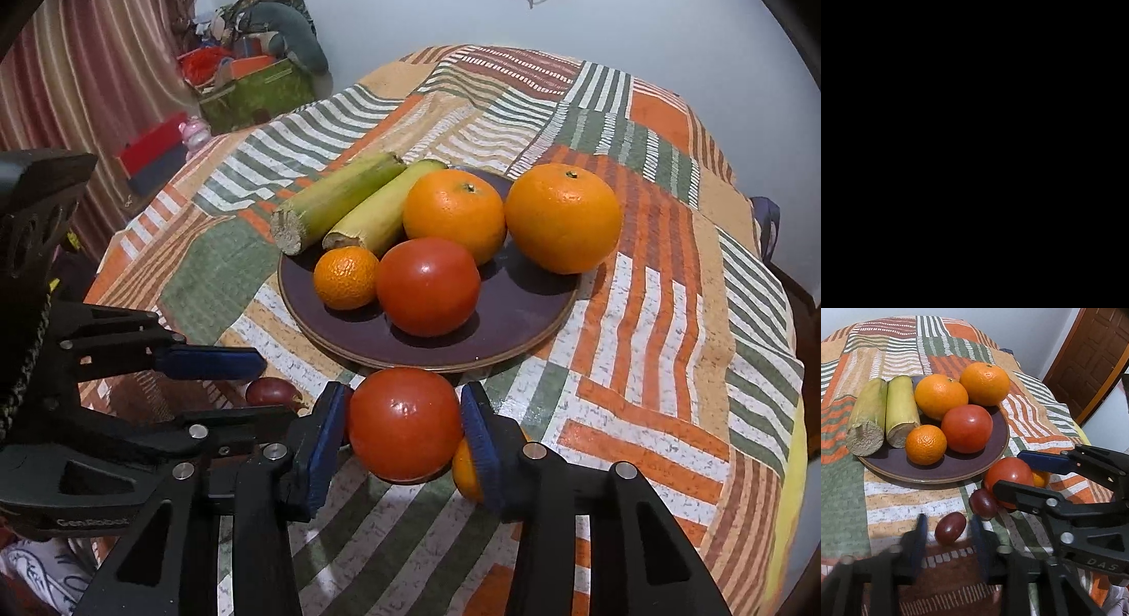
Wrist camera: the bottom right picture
Prompt: Which lies at a shorter distance from the camera: the purple plate located at 963,470 or the dark red plum-like fruit located at 950,529? Answer in a sentence.
Response: The dark red plum-like fruit is nearer the lens.

Prompt: I'm about to grab the dark red plum-like fruit located at 950,529. How wide is it (cm)? Answer in a sentence.
Response: I'd put it at 1.9 cm.

Prompt: What is the length of the dark red plum-like fruit located at 950,529 at its widest or tallest, whichever is longer (cm)? Answer in a sentence.
Response: I'd guess 2.8 cm.

